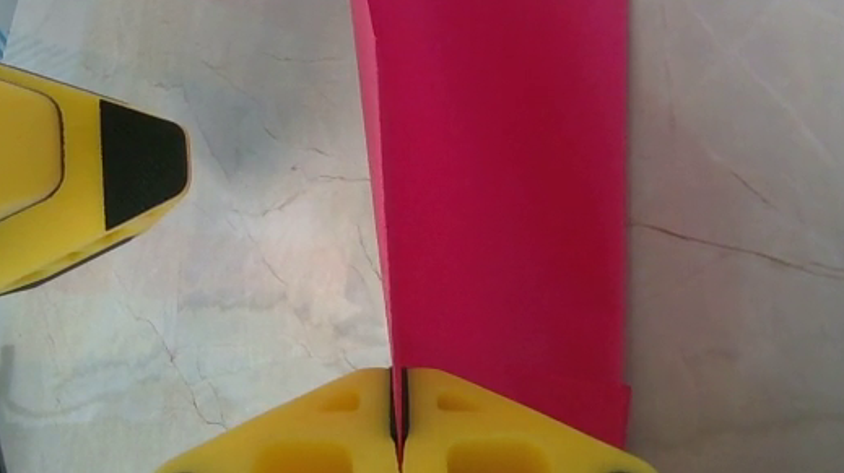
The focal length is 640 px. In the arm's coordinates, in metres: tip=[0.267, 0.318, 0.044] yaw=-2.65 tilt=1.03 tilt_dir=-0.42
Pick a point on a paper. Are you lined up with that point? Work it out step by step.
Paper: at (490, 21)
Spot straight below the gripper: (515, 394)
Error right in the picture ≈ 0.003 m
Error up in the picture ≈ 0.071 m
Picture right, in the arm's axes = (cos(yaw), sin(yaw)) = (cos(-2.65), sin(-2.65)) = (-0.882, -0.472)
Picture up, in the arm's axes = (-sin(yaw), cos(yaw)) = (0.472, -0.882)
Move = error right · picture right + error up · picture up = 0.003 · (-0.882, -0.472) + 0.071 · (0.472, -0.882) = (0.031, -0.064) m
Goal = tip + move = (0.267, 0.318) + (0.031, -0.064) = (0.298, 0.254) m
Length of the move = √(0.031² + (-0.064)²) = 0.071 m
Lined up (within 0.02 m)? 0.071 ≥ 0.02, so no
